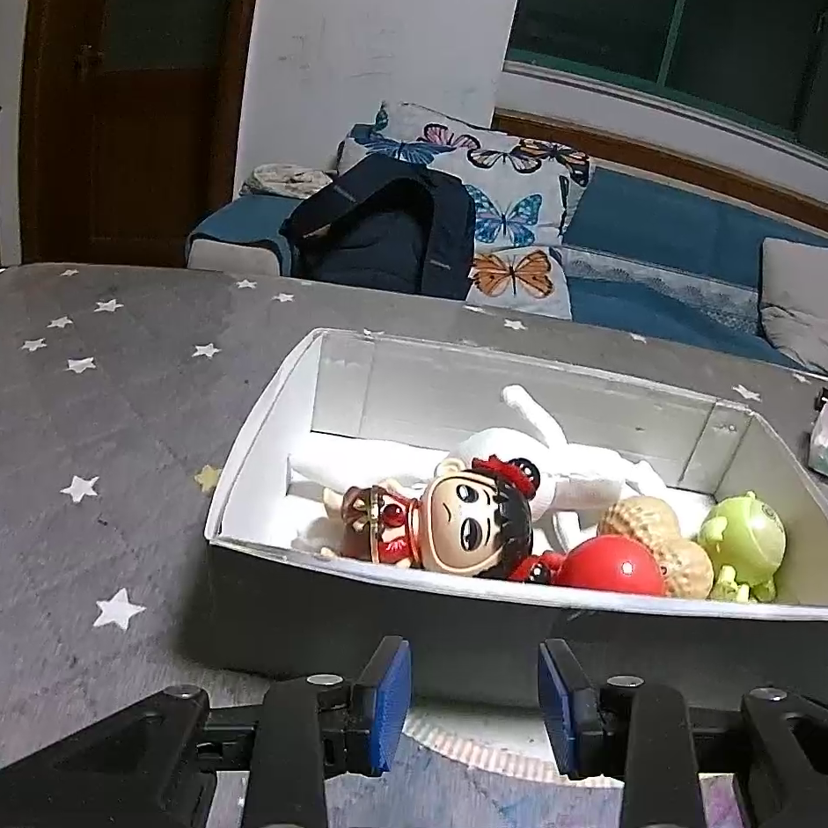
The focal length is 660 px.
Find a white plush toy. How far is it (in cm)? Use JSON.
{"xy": [558, 450], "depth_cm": 33.9}
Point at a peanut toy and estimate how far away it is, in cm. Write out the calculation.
Pixel: (663, 538)
Edges: (616, 504), (711, 588)
Apparent size = √((711 - 616)² + (588 - 504)²) = 127 px
Real size ≈ 6.2 cm
Distance = focal length × real size / apparent size = 660 × 6.2 / 127 = 32.2 cm
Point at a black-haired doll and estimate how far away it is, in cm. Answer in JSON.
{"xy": [470, 523], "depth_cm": 26.7}
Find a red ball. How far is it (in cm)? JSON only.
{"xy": [612, 568], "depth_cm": 27.1}
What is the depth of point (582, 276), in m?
1.802
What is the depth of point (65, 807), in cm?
5.8
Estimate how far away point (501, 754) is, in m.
0.240
